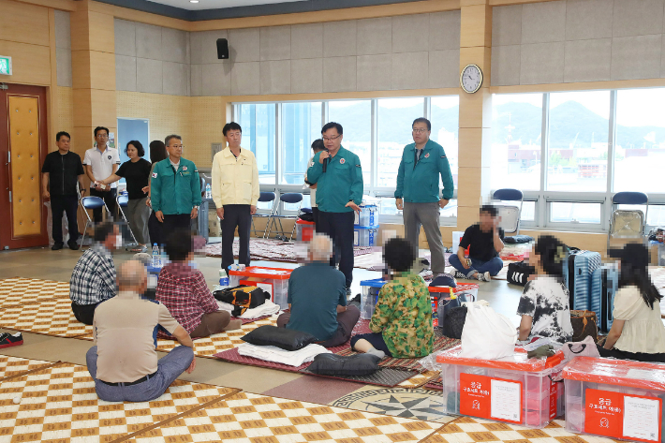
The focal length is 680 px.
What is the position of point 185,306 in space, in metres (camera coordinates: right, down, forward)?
(-1.15, 0.67, 5.38)

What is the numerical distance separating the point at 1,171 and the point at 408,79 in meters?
6.57

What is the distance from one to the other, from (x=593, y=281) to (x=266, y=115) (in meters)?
8.53

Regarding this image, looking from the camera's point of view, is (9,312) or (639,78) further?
(639,78)

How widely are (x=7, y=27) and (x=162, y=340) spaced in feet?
22.8

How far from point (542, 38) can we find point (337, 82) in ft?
11.6

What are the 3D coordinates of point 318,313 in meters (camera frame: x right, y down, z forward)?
(-0.10, 0.67, 5.00)

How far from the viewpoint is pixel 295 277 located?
16.3ft

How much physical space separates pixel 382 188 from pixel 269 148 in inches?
96.1

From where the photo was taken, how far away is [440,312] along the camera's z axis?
5883 mm

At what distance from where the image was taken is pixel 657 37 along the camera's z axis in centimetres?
958

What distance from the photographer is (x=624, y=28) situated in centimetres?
979

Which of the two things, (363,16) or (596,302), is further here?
(363,16)

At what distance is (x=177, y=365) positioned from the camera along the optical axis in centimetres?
423

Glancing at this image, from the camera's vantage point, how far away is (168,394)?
14.0 feet

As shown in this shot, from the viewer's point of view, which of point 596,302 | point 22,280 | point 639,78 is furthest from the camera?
point 639,78

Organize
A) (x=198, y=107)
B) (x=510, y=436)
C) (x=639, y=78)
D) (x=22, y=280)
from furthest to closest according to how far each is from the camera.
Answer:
(x=198, y=107) → (x=639, y=78) → (x=22, y=280) → (x=510, y=436)

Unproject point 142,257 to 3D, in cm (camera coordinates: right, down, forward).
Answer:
(-164, 31, 591)

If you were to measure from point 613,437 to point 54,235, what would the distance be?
30.1ft

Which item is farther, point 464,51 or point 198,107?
point 198,107

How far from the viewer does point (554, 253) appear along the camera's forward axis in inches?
172

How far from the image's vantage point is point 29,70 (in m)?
10.5

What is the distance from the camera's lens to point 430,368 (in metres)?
4.72
